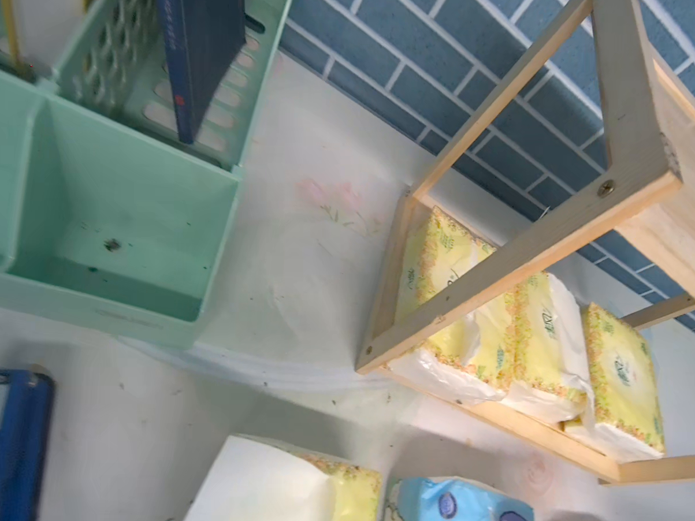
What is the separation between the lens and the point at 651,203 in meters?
0.124

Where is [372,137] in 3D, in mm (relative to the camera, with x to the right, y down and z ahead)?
(29, -116, 422)

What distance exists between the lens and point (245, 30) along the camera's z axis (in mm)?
379

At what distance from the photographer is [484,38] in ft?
1.268

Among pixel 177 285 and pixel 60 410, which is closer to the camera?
pixel 60 410

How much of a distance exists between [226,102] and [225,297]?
157 mm

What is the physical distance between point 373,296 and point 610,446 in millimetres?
261

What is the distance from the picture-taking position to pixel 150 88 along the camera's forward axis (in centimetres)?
31.9

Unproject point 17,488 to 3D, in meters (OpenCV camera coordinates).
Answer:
(-0.141, 0.093, 0.178)

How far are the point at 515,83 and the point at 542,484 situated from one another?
32.2cm

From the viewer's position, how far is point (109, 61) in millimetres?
265

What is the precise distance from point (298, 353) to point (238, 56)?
250 millimetres

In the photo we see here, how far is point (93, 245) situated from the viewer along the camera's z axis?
10.14 inches

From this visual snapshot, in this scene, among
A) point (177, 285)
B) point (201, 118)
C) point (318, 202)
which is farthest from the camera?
point (318, 202)

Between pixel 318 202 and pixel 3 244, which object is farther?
pixel 318 202

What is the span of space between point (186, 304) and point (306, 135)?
188 mm

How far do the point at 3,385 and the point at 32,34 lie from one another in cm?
17.8

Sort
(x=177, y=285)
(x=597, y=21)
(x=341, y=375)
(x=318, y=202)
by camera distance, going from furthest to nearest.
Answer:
(x=318, y=202) > (x=341, y=375) > (x=177, y=285) > (x=597, y=21)

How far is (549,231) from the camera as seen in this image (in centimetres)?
15.8

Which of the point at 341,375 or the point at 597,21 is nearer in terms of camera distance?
the point at 597,21

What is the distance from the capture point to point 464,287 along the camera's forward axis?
0.202m

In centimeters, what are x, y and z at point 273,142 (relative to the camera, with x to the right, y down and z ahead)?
(-6.0, -9.1, 35.9)

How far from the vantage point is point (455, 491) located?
9.17 inches
